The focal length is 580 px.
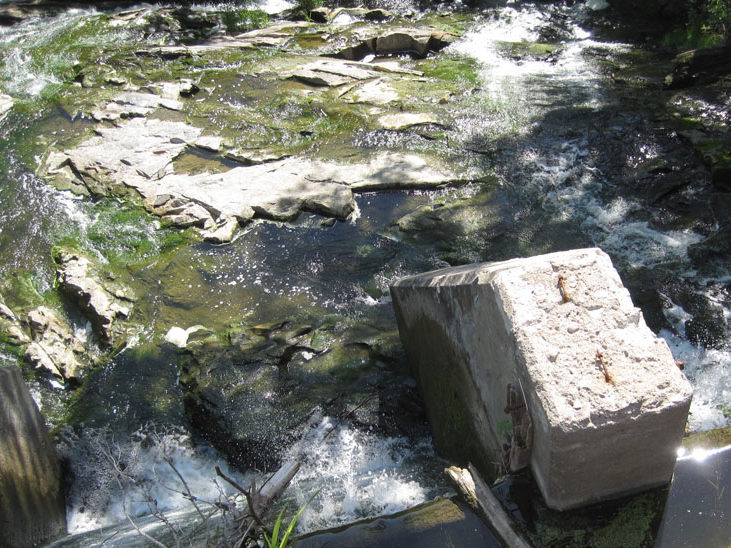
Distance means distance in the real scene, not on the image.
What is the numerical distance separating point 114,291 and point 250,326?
1.36 metres

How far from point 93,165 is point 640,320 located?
6.22 metres

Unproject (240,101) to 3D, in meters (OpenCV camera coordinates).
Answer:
(-1.70, -2.34, 7.91)

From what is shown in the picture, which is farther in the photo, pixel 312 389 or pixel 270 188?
pixel 270 188

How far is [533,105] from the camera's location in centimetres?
750

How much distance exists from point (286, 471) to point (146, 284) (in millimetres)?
3218

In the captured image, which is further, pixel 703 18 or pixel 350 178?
pixel 703 18

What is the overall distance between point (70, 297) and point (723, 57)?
8161 millimetres

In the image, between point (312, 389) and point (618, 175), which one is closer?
point (312, 389)

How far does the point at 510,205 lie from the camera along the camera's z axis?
5.88m

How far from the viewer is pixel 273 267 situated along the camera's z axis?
540 cm

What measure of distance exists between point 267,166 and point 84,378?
304 centimetres

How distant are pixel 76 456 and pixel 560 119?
6.22 m

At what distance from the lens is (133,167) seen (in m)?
6.60

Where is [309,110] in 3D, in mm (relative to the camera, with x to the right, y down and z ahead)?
(-737, -2154, 7658)

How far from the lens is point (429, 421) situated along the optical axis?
377 cm

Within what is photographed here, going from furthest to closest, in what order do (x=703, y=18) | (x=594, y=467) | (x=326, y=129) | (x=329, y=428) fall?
(x=703, y=18) > (x=326, y=129) > (x=329, y=428) > (x=594, y=467)

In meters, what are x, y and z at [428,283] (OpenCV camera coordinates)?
(0.36, 0.05, 3.31)

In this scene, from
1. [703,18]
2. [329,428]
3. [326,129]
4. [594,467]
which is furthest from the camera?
[703,18]

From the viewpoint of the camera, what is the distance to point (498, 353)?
233cm

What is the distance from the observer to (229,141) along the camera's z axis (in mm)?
7036

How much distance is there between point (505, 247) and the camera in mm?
5385

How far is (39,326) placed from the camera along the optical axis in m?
4.88
